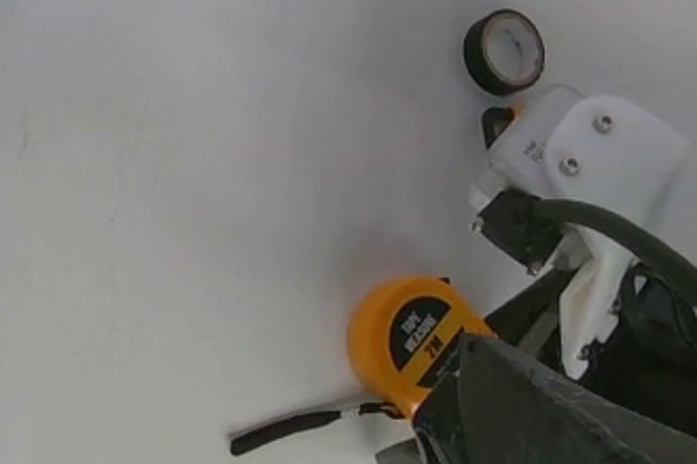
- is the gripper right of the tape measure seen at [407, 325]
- nope
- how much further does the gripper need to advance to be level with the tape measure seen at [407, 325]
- Approx. 0.126 metres.
